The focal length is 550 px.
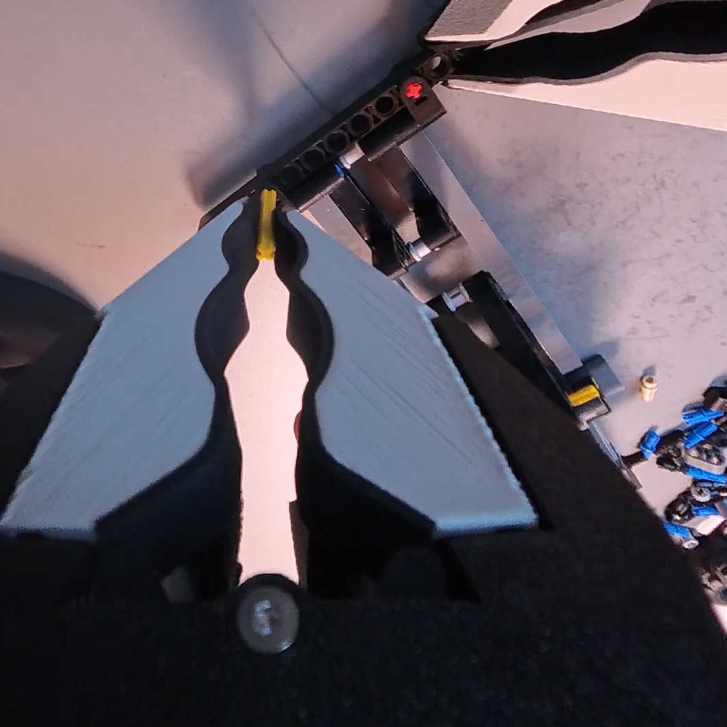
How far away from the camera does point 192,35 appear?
0.128m

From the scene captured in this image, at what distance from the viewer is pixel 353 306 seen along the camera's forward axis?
9.9cm

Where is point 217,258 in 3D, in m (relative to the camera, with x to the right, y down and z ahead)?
(-0.030, -0.021, 0.104)

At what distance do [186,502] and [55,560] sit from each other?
0.015m

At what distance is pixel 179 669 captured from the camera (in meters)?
0.052

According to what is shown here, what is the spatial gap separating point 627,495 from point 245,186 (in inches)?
4.98

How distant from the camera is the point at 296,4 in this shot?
0.419ft

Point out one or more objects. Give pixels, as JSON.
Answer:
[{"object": "thin yellow pin", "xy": [266, 223]}]

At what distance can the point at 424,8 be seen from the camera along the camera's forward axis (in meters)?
0.135

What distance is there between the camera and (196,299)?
3.72 inches

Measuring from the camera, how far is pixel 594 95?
12.2cm

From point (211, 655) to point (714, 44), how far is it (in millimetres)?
127

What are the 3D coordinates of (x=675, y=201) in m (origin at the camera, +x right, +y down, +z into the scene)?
(0.099, -0.056, 0.196)

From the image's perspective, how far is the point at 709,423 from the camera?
288mm
